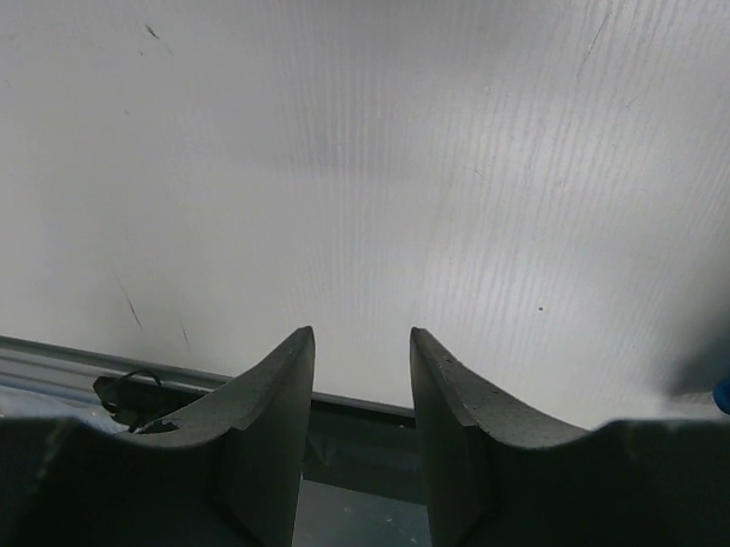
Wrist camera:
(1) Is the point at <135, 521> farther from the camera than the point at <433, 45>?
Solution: no
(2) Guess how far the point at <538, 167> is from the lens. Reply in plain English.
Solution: I'd estimate 22.5 cm.
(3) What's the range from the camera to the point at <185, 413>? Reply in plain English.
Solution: Roughly 8.0 cm from the viewpoint.
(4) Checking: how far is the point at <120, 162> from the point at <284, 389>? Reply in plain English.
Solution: Around 24.4 cm.
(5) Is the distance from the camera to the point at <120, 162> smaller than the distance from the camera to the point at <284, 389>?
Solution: no
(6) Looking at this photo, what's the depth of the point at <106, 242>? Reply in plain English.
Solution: Maybe 32.4 cm.
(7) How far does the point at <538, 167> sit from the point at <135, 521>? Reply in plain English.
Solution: Around 22.4 cm, point to point.
